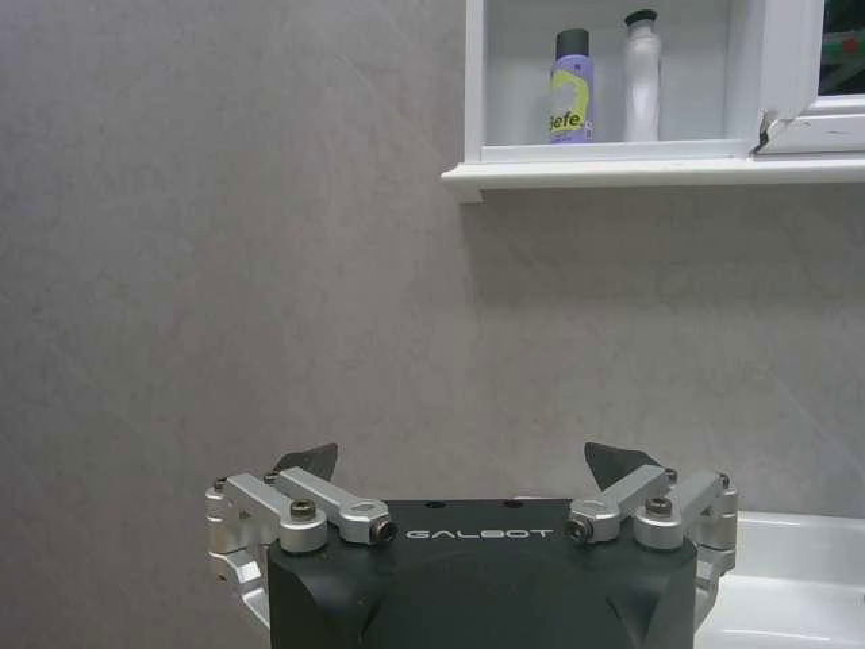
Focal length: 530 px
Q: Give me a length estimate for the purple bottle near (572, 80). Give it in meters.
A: 0.117m
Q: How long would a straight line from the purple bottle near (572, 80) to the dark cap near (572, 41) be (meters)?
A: 0.041m
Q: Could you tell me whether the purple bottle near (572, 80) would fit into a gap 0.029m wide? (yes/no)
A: No
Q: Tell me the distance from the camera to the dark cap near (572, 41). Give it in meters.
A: 0.541m
